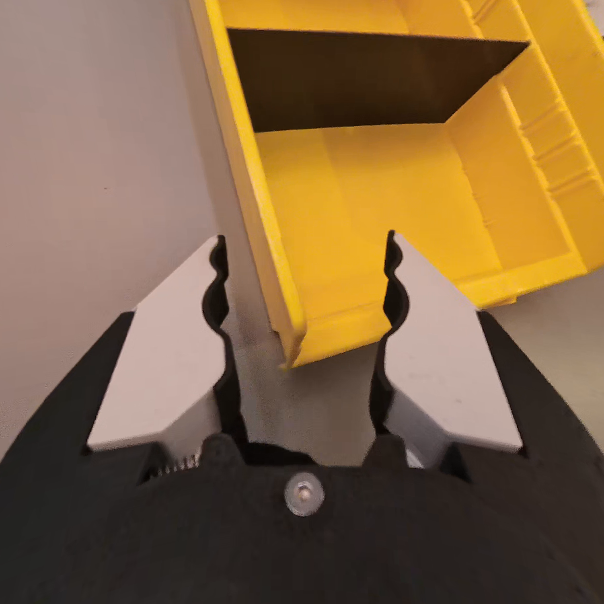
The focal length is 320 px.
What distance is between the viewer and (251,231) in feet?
0.571

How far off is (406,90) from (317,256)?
0.421 ft

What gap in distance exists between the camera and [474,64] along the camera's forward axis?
7.62 inches

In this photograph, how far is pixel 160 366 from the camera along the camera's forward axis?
0.250 feet

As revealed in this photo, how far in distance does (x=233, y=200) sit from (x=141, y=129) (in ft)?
0.232

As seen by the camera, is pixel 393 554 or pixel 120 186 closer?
pixel 393 554

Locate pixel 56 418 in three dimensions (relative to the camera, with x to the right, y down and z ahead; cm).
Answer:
(-4.8, 2.2, 6.7)

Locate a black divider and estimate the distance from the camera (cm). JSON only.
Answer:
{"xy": [359, 79], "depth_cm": 18.2}

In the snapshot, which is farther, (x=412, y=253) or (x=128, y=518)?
(x=412, y=253)

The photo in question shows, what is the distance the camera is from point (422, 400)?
0.069 meters

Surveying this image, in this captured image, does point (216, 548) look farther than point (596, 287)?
No

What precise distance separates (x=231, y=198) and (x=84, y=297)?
98 mm

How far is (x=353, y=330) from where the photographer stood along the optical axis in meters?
0.151

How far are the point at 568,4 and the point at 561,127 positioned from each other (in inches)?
2.65

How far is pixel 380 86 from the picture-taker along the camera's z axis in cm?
19.4

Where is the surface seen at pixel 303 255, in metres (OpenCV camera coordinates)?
(0.001, -0.031, 0.205)

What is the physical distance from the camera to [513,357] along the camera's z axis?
7.7 centimetres

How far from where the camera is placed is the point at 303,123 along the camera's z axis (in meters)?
0.212
